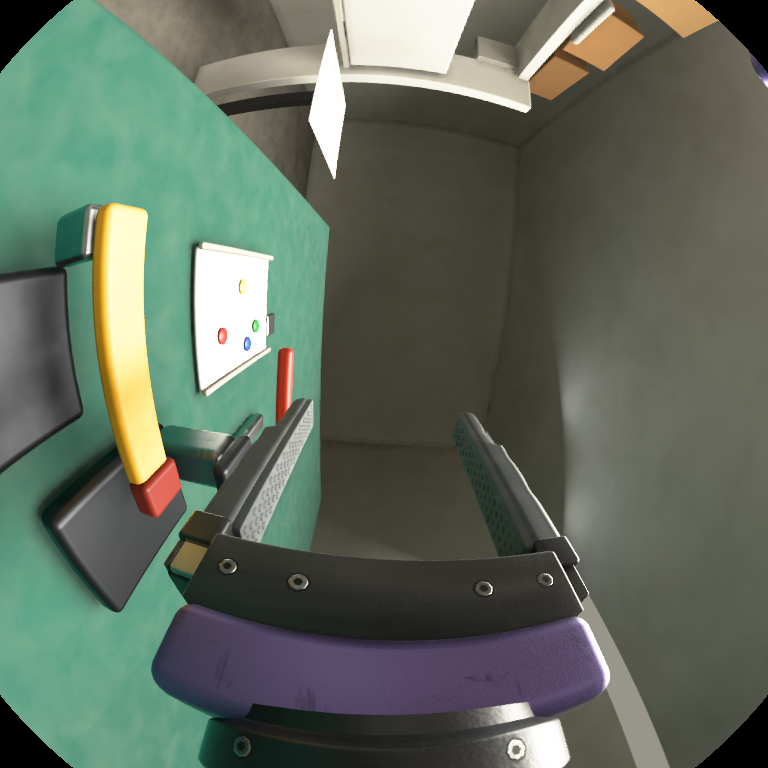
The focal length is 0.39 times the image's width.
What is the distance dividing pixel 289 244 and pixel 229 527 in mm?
628

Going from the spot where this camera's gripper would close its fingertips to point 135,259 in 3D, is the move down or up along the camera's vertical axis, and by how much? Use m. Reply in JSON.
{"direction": "up", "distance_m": 0.078}

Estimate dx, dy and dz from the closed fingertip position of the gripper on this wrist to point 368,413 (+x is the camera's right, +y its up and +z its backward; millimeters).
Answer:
(-203, -366, -3716)

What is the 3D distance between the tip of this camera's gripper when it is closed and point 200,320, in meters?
0.24

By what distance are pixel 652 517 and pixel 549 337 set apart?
1842 mm

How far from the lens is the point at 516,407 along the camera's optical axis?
3078 mm

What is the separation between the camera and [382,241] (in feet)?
10.45

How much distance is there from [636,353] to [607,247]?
0.84 metres

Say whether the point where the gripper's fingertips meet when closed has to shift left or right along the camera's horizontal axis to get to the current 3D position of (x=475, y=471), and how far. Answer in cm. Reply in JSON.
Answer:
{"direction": "right", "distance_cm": 4.0}

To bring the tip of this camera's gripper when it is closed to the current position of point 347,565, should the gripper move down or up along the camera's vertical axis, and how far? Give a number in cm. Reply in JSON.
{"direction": "down", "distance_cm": 1.7}

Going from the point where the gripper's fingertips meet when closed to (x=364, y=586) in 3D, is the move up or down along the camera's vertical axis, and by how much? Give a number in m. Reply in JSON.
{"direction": "down", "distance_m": 0.019}

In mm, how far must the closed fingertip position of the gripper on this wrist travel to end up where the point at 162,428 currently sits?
189

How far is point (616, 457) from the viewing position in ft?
4.94

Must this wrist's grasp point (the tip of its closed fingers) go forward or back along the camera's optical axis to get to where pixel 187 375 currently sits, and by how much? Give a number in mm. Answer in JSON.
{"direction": "forward", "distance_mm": 104}

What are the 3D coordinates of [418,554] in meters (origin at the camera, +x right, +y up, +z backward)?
(0.296, -1.463, -2.260)

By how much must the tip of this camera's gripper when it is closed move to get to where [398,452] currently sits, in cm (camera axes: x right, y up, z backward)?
(19.1, -88.4, -369.4)

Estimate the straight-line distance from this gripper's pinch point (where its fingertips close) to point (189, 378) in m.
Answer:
0.24

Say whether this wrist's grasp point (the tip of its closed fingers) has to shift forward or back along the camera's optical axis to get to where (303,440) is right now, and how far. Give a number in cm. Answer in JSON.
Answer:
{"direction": "back", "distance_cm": 2.4}

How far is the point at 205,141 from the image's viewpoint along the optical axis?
19.8 cm

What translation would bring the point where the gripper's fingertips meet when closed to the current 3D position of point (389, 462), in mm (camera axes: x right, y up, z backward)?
(68, -956, -3451)
